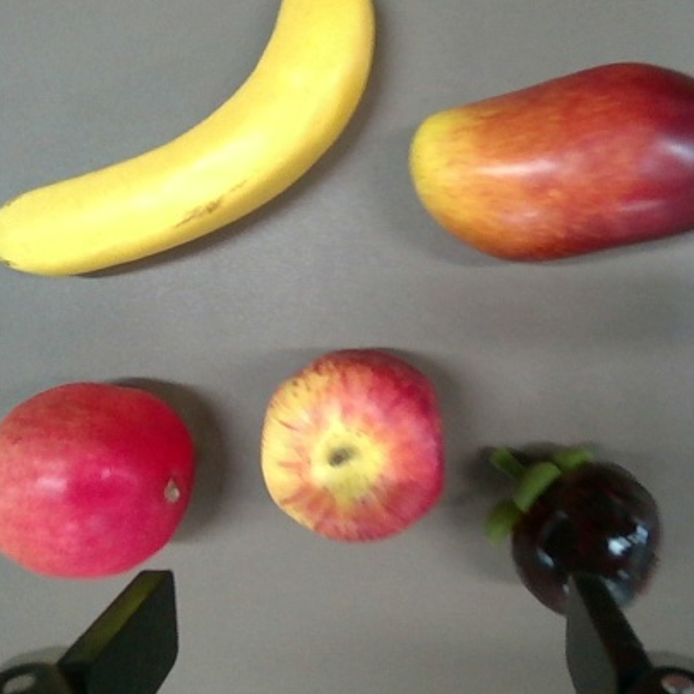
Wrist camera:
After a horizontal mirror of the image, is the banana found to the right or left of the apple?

right

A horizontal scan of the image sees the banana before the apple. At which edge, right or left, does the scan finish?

right

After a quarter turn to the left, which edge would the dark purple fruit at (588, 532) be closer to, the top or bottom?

top

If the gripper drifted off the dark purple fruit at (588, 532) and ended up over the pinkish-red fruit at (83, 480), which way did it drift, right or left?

left

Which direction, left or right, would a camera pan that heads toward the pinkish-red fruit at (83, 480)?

left

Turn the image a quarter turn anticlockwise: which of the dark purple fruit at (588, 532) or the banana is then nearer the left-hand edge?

the banana

